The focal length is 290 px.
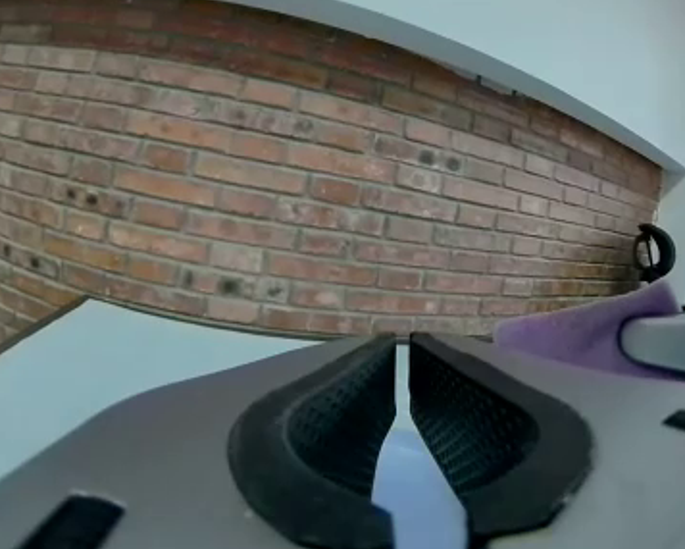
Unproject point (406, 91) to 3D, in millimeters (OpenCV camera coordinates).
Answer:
(134, -402, 546)

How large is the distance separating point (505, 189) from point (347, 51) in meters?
0.519

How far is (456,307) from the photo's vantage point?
2.326 ft

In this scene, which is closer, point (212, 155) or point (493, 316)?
point (212, 155)

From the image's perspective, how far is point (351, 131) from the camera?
560 mm

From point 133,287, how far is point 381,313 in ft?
1.777

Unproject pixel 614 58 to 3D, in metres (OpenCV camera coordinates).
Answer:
(0.757, -0.559, 0.437)

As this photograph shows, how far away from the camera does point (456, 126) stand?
23.00 inches

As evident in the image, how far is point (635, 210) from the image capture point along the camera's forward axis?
2.461ft

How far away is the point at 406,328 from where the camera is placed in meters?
0.702

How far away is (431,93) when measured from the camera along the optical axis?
0.553 metres

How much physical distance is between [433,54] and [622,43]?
0.665m

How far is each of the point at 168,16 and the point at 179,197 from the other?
393 millimetres

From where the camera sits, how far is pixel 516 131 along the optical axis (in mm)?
606

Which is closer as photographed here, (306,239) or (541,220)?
(306,239)

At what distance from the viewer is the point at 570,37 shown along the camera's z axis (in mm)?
410

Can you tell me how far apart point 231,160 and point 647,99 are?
1.213m

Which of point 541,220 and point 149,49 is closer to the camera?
point 149,49

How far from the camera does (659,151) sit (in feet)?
1.828

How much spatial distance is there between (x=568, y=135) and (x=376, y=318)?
766mm

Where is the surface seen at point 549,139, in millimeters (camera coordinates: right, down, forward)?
(581, -355, 625)
